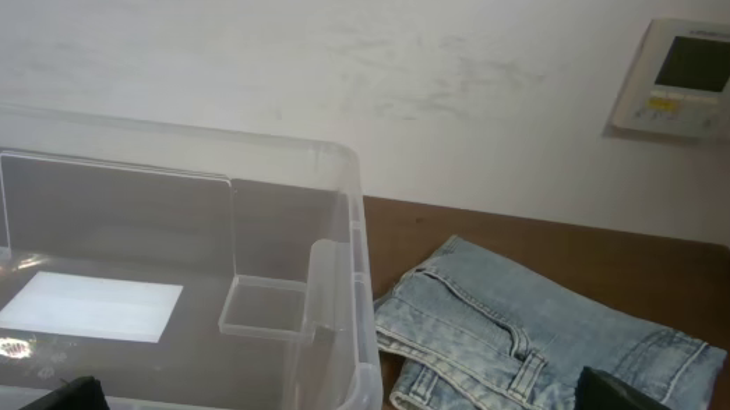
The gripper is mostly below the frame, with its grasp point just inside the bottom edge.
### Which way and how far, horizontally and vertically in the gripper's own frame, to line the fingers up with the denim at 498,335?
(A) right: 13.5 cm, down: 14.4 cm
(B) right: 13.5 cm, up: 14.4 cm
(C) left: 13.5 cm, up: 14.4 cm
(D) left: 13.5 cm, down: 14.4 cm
A

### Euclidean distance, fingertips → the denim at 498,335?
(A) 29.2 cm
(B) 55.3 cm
A

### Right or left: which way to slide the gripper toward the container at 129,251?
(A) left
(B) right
A

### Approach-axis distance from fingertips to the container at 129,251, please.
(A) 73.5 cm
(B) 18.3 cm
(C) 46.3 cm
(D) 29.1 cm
D

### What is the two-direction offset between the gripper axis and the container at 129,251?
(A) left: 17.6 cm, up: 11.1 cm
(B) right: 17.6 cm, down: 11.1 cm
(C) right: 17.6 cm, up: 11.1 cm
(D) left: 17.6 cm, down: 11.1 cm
D

